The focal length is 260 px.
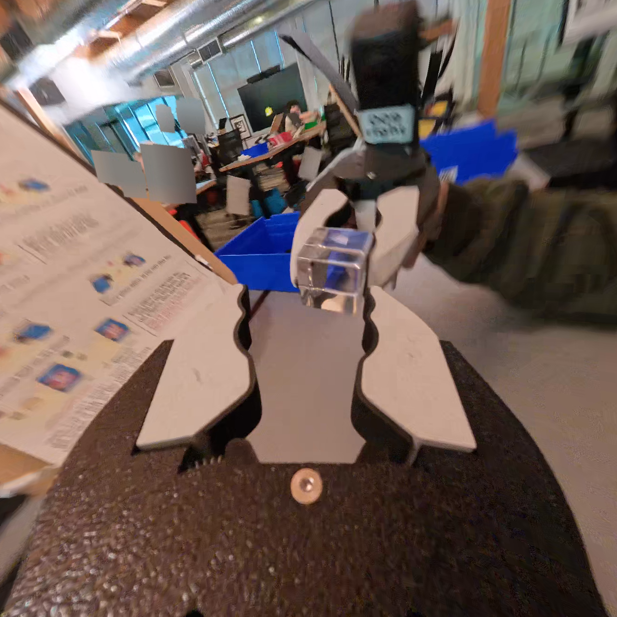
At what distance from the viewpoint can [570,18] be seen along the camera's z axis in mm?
1163

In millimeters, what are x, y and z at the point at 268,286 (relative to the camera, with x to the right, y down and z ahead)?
(-91, -49, 586)

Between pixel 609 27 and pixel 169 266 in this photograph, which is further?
pixel 609 27

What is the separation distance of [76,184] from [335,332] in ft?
1.342

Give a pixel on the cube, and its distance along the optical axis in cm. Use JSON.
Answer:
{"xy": [328, 270], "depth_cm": 14.5}

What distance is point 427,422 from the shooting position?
2.53 inches

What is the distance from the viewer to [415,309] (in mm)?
413

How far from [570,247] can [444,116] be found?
2.786ft

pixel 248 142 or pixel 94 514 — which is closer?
pixel 94 514

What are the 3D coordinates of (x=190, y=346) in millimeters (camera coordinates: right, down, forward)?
(-40, 13, 87)

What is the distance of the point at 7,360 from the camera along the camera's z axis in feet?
0.757

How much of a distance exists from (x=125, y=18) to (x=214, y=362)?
7532 mm

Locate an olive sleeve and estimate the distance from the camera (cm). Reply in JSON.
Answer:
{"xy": [534, 250], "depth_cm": 27.3}

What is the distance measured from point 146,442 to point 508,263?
0.352 metres

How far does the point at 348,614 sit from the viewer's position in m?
0.036

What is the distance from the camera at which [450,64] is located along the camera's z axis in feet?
14.098

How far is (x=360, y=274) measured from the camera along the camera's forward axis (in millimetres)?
141

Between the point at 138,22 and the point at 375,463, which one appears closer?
the point at 375,463

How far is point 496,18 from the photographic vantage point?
2588 mm
